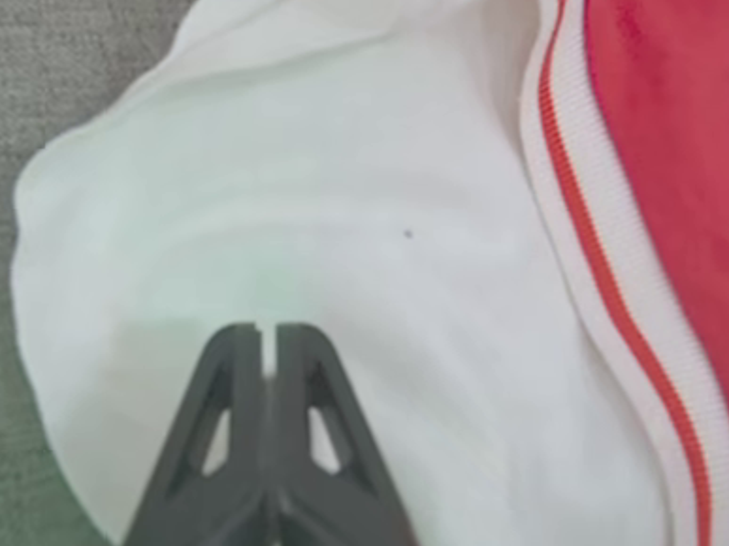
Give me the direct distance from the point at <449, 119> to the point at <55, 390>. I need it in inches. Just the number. 2.6
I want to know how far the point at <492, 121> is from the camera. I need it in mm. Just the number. 140
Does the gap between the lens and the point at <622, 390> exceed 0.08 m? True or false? true
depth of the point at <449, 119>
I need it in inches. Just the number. 5.3
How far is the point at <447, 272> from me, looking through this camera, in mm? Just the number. 129
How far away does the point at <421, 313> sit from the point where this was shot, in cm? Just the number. 12.5
